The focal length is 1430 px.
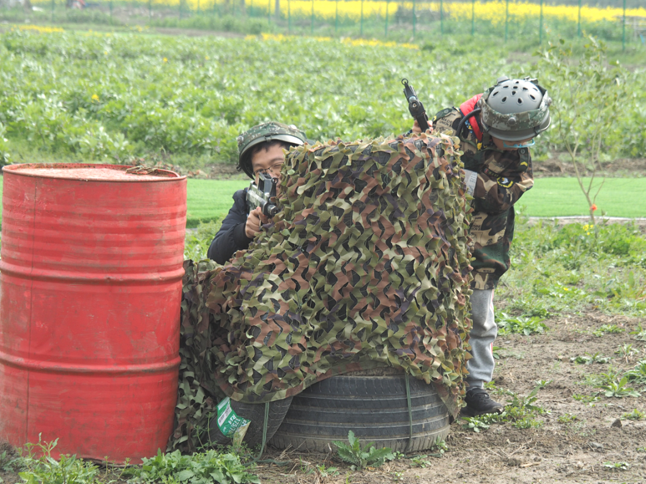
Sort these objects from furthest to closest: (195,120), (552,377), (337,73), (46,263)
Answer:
(337,73) → (195,120) → (552,377) → (46,263)

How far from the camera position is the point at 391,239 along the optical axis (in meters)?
6.22

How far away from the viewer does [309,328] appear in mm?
6199

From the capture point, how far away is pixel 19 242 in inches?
234

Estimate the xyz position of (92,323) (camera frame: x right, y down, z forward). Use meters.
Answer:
(-0.95, 0.34, 5.88)

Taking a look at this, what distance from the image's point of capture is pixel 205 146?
2708 centimetres

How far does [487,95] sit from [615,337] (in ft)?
11.0

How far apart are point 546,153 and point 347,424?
24996 mm

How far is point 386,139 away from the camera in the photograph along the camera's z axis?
6.33 m

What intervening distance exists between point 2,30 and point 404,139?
225 feet

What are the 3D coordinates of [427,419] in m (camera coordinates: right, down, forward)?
(0.49, 0.83, 6.65)

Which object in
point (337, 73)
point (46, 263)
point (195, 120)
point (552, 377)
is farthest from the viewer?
point (337, 73)

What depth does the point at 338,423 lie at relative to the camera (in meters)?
6.37

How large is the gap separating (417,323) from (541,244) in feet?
31.9

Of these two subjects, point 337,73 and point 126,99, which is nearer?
point 126,99

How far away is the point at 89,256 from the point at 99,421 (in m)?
0.74

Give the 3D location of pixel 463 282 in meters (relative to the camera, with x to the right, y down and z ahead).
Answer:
(0.67, 0.19, 6.83)

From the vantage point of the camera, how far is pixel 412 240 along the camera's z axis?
248 inches

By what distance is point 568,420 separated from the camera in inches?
299

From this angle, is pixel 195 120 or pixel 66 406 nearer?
pixel 66 406

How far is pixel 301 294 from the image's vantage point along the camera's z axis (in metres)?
6.25

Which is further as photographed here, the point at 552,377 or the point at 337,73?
the point at 337,73

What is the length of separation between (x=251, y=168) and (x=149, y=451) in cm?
238
